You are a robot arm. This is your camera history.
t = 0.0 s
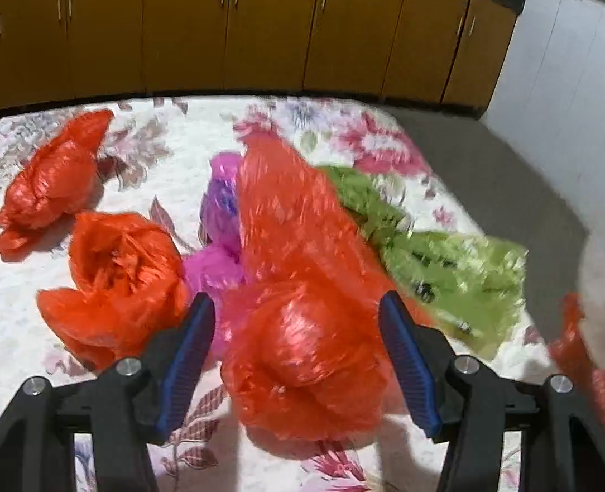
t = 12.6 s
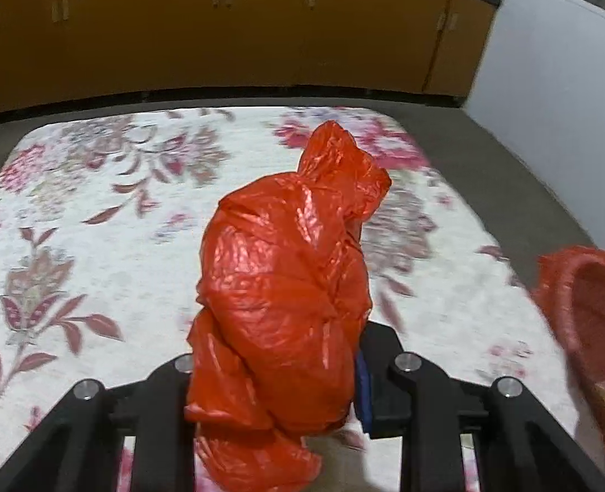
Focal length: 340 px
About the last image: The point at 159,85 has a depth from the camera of 1400 millimeters.
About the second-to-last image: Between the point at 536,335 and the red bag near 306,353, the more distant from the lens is the point at 536,335.
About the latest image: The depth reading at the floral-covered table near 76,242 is 252 millimeters.
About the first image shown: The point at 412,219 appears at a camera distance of 259 millimeters.
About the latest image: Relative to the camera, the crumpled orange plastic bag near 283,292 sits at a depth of 76 millimeters.
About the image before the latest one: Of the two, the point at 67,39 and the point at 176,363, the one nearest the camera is the point at 176,363.
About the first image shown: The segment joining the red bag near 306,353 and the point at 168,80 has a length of 1598 millimeters.
